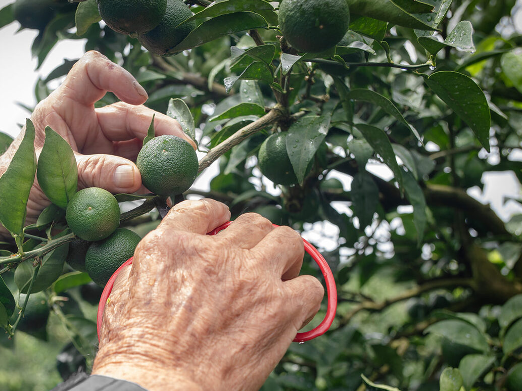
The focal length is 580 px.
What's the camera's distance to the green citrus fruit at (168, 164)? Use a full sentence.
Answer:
The estimated depth of the green citrus fruit at (168, 164) from the camera is 38.5 cm.
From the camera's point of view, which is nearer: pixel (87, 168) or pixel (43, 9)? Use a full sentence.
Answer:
From the camera's viewpoint, the closer of pixel (87, 168) and pixel (43, 9) is pixel (87, 168).
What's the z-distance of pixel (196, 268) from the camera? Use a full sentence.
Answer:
Pixel (196, 268) sits 36.5 cm from the camera.
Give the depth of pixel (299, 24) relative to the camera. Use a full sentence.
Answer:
Looking through the camera, pixel (299, 24) is about 34.1 cm away.
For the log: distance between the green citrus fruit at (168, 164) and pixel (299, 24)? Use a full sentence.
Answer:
distance from the green citrus fruit at (168, 164) to pixel (299, 24) is roughly 11.8 cm
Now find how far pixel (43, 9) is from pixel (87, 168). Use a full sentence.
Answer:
Going straight from pixel (87, 168) to pixel (43, 9) covers 17.6 cm.
